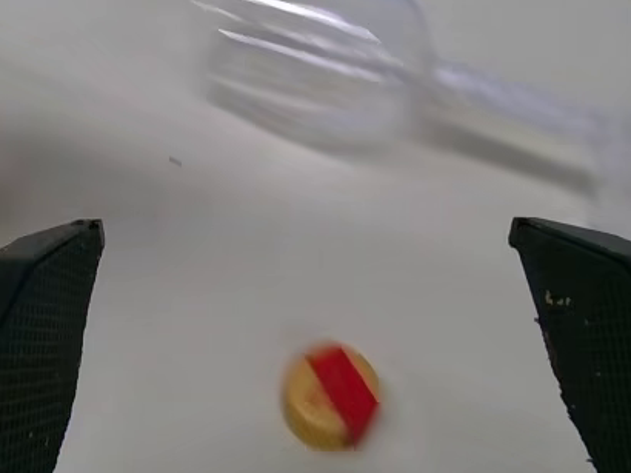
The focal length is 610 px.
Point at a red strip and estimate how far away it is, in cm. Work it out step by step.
Pixel: (353, 399)
Edges: (327, 350), (365, 427)
Apparent size = sqrt((365 - 327)^2 + (427 - 350)^2) = 86 px
Actual size ≈ 2.5 cm
Depth = focal length * actual size / apparent size = 610 * 2.5 / 86 = 17.7 cm
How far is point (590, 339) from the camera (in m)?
0.08
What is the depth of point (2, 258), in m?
0.08
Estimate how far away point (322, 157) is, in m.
0.27
